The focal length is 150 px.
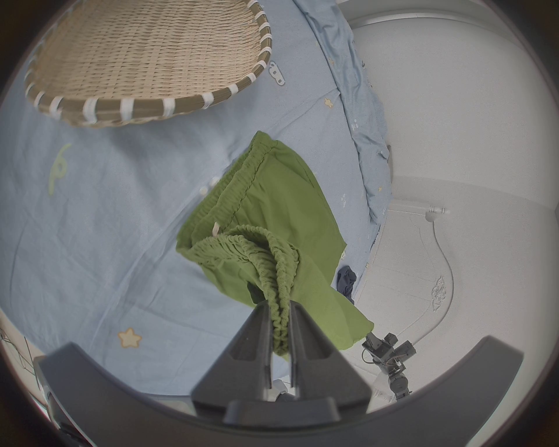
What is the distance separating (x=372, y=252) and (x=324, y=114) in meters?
1.05

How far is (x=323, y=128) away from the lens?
336 millimetres

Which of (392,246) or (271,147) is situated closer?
(271,147)

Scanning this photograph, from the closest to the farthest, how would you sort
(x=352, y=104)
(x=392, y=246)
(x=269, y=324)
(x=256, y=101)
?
(x=269, y=324) → (x=256, y=101) → (x=352, y=104) → (x=392, y=246)

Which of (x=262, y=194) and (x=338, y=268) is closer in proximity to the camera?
(x=262, y=194)

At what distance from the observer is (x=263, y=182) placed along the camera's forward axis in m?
0.21

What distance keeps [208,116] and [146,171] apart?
0.325ft

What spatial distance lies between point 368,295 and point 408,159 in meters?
1.41

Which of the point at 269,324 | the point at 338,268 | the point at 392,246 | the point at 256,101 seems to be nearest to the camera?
the point at 269,324

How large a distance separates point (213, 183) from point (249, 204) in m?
0.06

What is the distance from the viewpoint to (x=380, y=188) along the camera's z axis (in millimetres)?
669

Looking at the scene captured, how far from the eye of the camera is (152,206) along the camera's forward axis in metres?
0.13

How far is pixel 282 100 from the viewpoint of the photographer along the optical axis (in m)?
0.23

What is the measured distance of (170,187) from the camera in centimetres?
14.5

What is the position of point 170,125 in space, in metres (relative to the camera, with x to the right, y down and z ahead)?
(-0.121, -0.109, 0.127)

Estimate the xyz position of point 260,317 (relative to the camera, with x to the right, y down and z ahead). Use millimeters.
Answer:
(-10, 49, 72)

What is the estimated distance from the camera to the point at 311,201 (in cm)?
31.0

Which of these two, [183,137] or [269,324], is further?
[183,137]

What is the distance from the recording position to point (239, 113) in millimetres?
182

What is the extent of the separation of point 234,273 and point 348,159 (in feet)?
1.63

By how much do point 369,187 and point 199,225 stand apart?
0.73 metres

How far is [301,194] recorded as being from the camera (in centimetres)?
28.4

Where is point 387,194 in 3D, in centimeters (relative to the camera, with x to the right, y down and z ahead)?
(64.1, -17.3, 77.4)
